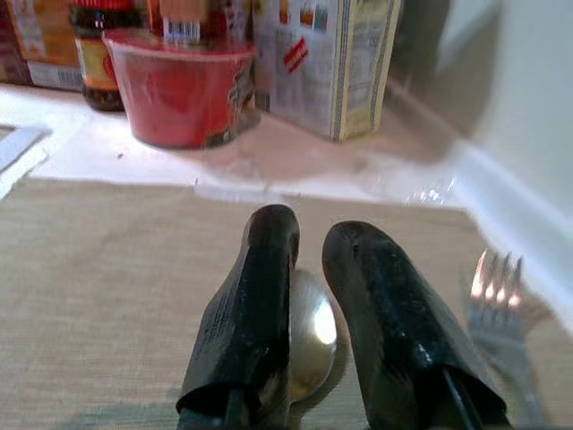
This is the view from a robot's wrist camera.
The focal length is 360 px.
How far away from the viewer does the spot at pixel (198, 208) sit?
10.0 inches
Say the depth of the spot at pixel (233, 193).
10.9 inches
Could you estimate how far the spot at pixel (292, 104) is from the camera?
16.0 inches
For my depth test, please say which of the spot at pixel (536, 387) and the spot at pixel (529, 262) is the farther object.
the spot at pixel (529, 262)
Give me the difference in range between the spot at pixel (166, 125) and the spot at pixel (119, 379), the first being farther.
6.9 inches
